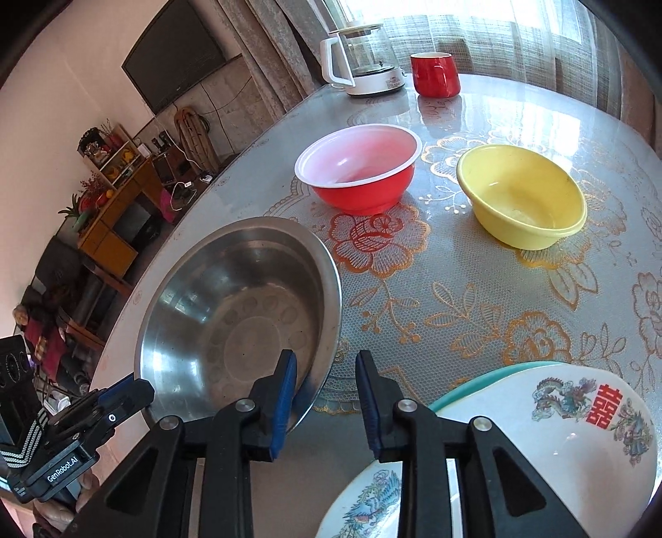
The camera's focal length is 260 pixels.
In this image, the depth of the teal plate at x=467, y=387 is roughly 11.8 cm.
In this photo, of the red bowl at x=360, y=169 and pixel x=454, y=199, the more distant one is the red bowl at x=360, y=169.
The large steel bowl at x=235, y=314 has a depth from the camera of 20.5 cm.
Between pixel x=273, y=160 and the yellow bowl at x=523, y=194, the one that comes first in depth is the yellow bowl at x=523, y=194.
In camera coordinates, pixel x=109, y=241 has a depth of 179.8 cm.
